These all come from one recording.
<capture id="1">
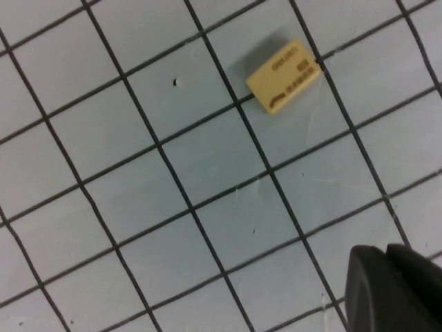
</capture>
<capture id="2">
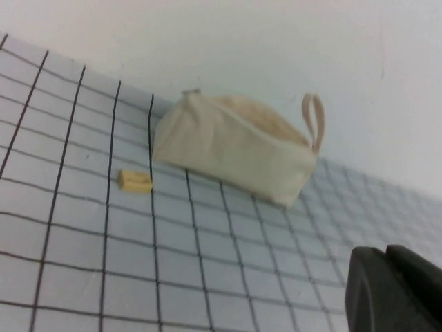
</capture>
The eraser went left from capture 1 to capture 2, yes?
yes
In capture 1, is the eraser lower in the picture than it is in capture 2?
no
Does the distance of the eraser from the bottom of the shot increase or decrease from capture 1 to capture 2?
decrease
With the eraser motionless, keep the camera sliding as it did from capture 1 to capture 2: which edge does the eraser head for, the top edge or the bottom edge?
the bottom edge
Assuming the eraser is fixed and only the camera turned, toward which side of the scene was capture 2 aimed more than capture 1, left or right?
right
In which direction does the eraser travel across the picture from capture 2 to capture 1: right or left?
right
